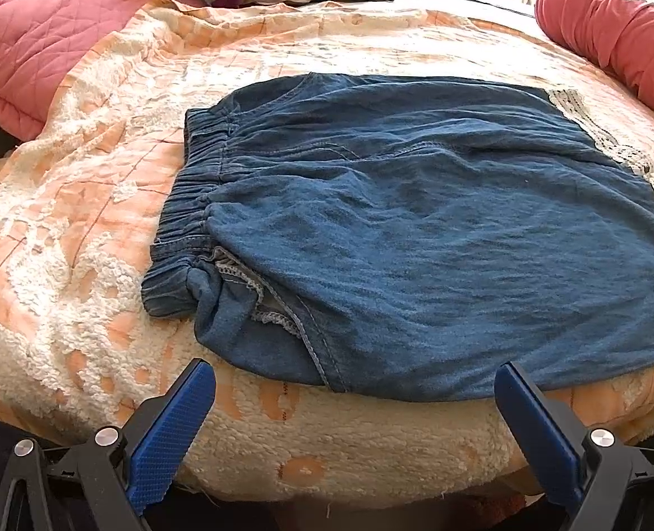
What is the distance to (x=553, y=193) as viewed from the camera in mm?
225

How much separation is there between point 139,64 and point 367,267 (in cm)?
47.3

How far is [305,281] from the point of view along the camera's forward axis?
150 mm

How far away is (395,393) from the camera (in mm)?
141

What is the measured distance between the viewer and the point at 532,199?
0.729ft

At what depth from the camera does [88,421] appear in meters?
0.143

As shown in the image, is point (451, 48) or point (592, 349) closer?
point (592, 349)

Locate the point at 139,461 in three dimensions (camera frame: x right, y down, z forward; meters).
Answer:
(-0.046, 0.046, 0.063)

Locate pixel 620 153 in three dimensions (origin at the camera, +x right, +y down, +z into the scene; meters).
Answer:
(0.373, -0.148, 0.307)

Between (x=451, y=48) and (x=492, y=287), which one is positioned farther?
(x=451, y=48)

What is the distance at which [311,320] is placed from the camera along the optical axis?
5.74 inches

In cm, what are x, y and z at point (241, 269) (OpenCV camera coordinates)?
(-4.0, 0.2, 15.7)

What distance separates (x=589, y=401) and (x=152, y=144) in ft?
1.296

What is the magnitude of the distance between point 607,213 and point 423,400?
223mm

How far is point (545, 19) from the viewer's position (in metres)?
0.652

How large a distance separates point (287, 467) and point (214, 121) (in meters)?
0.266

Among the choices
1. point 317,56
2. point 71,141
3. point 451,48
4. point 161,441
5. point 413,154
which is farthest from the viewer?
point 451,48

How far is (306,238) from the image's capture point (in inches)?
6.75

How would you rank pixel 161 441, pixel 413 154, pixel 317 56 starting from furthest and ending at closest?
pixel 317 56 → pixel 413 154 → pixel 161 441

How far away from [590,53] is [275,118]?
911 millimetres

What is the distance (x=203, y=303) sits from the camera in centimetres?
15.0

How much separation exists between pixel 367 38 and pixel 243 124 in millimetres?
372

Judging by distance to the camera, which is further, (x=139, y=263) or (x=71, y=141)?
(x=71, y=141)
